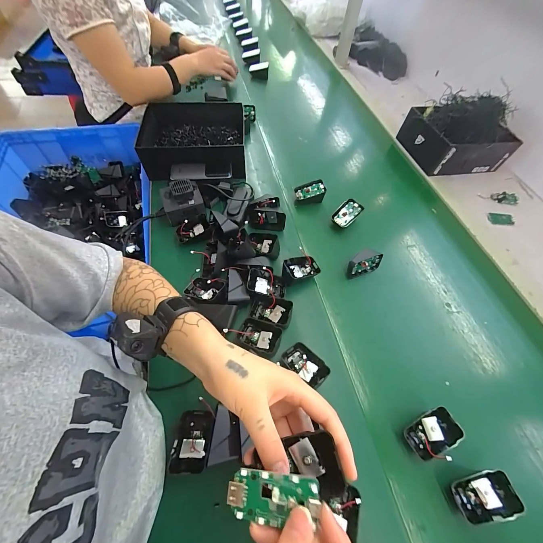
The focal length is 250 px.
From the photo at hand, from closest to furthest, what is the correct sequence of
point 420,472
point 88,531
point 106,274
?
point 88,531, point 106,274, point 420,472

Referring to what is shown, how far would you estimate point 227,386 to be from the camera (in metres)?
0.21

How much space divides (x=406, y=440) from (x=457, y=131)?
2.386 feet

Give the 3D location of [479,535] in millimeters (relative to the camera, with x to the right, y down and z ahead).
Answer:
(258, 328, 313)

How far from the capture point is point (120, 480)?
0.28m

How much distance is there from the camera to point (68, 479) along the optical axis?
184 millimetres

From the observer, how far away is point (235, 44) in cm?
111.9

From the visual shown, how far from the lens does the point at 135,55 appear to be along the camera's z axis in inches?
28.55

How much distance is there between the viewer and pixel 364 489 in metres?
0.34

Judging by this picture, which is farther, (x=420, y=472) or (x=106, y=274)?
(x=420, y=472)

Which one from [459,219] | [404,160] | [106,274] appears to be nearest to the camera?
[106,274]

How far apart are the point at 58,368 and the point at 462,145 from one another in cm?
86.0

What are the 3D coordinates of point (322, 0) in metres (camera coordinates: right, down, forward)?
(0.247, -1.309, 1.219)

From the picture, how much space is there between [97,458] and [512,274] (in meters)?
0.74

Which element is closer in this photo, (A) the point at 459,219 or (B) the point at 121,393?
(B) the point at 121,393

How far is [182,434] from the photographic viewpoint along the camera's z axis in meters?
0.33

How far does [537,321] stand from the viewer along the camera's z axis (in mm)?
476

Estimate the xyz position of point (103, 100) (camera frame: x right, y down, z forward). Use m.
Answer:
(-0.528, -0.536, 0.791)

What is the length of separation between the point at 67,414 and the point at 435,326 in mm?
528

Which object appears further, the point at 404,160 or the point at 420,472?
the point at 404,160

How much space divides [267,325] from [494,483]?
348 millimetres

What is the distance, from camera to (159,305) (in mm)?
293

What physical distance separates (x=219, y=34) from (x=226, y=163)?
0.95m
